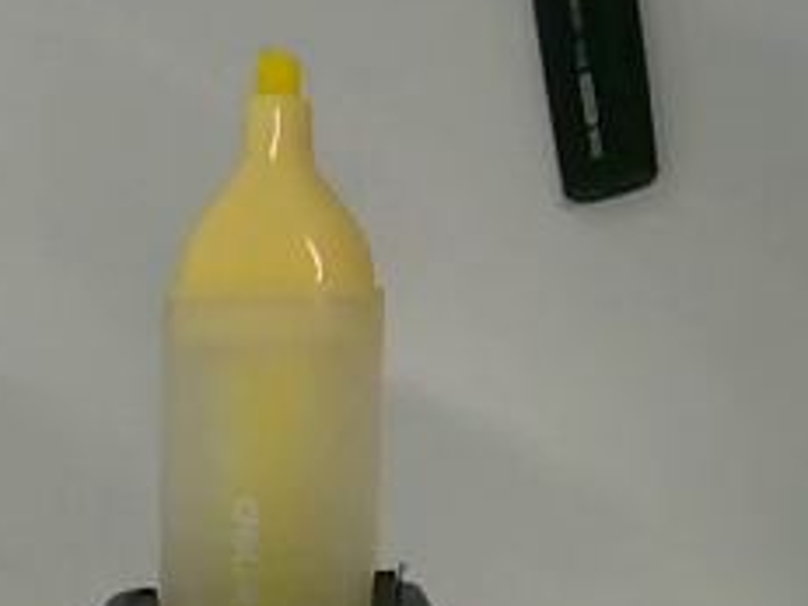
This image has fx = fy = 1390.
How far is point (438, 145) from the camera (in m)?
0.370
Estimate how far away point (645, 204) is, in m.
0.335
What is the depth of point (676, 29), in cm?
34.4
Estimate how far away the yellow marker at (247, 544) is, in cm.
14.4
